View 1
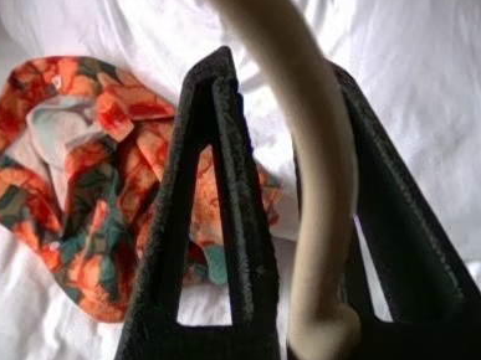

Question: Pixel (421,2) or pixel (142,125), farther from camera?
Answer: pixel (142,125)

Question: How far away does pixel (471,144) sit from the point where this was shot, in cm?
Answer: about 77.6 centimeters

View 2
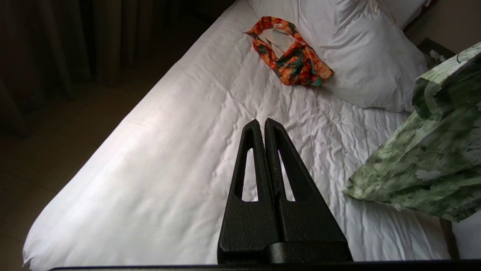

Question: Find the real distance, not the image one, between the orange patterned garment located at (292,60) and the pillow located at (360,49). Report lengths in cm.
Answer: about 30.9 centimeters

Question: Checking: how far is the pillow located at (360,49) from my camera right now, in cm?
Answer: about 106.4 centimeters

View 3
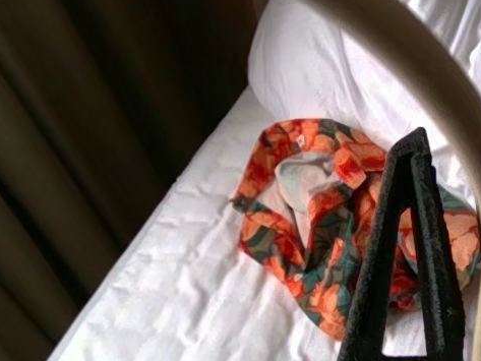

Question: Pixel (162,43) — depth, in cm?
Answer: about 192.1 centimeters

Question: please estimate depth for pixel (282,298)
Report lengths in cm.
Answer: about 89.8 centimeters

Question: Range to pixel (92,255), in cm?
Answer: about 172.3 centimeters

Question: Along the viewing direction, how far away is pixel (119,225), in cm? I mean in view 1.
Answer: about 82.1 centimeters

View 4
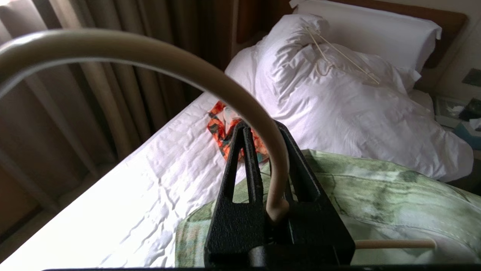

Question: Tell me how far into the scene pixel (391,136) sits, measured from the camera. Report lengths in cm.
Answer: about 90.2 centimeters

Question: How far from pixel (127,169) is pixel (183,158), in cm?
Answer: about 22.8 centimeters

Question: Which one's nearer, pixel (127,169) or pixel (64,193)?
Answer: pixel (127,169)

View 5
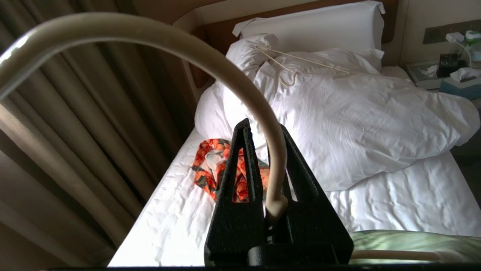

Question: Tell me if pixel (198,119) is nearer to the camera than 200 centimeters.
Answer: yes

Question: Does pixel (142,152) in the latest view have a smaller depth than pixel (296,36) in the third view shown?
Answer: no

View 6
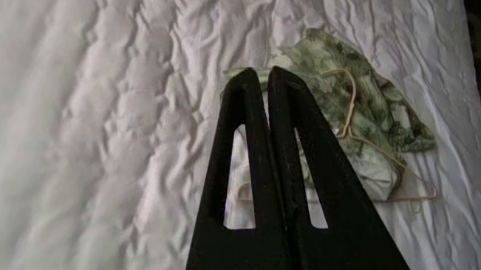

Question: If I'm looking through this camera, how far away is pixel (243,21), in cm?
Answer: about 84.7 centimeters

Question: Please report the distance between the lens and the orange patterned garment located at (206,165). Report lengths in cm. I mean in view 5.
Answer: about 108.1 centimeters

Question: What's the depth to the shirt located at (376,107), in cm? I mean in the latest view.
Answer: about 84.4 centimeters

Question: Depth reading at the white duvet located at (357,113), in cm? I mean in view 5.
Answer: about 81.9 centimeters

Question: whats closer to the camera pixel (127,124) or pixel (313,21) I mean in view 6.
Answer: pixel (127,124)

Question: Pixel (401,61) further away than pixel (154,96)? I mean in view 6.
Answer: yes

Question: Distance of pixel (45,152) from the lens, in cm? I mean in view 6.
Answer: about 58.7 centimeters

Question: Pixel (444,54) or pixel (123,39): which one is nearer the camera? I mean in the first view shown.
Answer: pixel (444,54)

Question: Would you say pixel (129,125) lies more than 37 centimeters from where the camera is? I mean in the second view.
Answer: yes

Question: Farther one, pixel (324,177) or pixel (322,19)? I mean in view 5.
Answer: pixel (322,19)

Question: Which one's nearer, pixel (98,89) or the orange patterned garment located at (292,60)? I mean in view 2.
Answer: the orange patterned garment located at (292,60)

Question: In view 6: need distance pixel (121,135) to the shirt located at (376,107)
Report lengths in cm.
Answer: about 44.6 centimeters

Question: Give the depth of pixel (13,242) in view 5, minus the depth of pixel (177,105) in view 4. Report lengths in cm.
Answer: -79.7 centimeters

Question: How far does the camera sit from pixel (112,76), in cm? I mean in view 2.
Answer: about 129.4 centimeters

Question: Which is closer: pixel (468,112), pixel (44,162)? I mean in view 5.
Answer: pixel (468,112)

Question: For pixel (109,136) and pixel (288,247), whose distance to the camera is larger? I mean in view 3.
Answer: pixel (109,136)

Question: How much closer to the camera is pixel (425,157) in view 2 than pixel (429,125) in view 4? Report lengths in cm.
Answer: 41.3 centimeters

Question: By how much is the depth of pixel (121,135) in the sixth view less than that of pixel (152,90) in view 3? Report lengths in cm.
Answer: 124.7 centimeters

